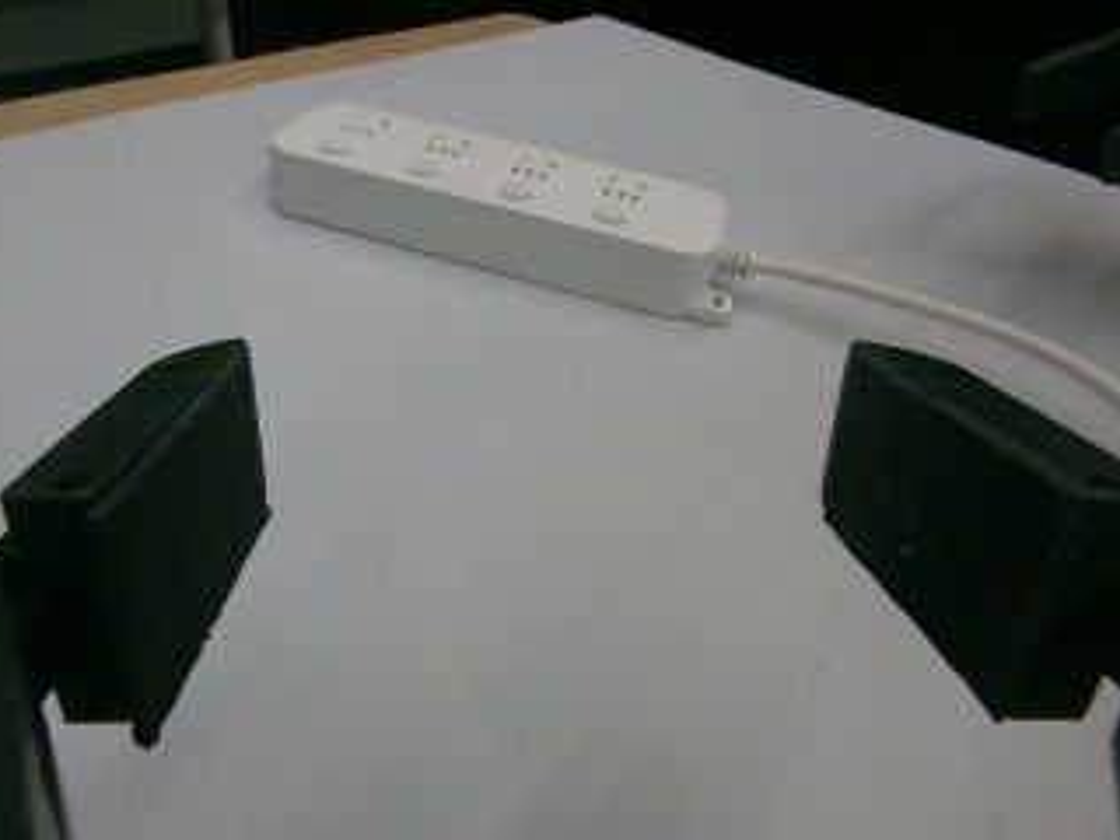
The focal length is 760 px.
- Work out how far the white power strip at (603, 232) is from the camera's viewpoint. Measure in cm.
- 30.7 centimeters
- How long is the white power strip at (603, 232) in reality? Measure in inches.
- 7.7 inches
